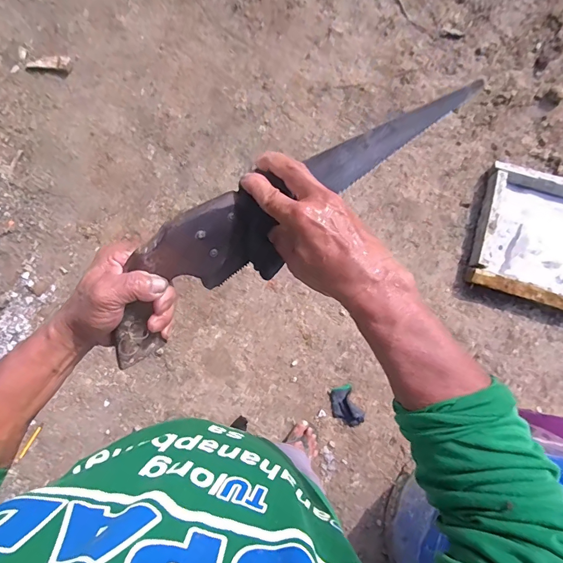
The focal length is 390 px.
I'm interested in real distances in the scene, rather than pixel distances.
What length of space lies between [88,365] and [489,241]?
1.52 metres

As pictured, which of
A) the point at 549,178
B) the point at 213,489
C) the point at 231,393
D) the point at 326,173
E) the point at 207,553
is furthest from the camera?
the point at 549,178

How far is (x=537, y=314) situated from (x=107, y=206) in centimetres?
170.5

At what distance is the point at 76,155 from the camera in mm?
1519

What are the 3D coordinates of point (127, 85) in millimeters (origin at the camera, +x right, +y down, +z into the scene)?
(-638, -799, 1607)

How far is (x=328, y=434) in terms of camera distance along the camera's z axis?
1335mm

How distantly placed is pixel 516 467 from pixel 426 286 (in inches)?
50.86

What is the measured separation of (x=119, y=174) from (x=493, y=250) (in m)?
1.47

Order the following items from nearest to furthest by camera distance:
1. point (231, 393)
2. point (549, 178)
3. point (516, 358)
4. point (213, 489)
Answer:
1. point (213, 489)
2. point (231, 393)
3. point (516, 358)
4. point (549, 178)

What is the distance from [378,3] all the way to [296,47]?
16.69 inches

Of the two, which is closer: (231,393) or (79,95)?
(231,393)

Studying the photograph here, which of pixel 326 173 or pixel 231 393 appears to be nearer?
pixel 326 173

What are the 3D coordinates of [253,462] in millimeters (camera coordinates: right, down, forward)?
(-26, 165, 344)

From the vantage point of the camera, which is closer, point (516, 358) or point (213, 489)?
point (213, 489)

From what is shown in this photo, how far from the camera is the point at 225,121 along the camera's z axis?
63.36 inches

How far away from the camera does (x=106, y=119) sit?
61.04 inches

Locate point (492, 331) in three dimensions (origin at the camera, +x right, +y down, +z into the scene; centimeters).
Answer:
(77.4, 19.1, 151.3)

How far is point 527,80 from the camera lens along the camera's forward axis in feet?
5.92

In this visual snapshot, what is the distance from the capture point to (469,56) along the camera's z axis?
1.81 meters

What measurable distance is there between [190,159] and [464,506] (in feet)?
5.05

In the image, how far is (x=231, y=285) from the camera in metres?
1.38

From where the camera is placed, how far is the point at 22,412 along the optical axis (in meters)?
0.33

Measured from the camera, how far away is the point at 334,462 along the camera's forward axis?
4.304ft
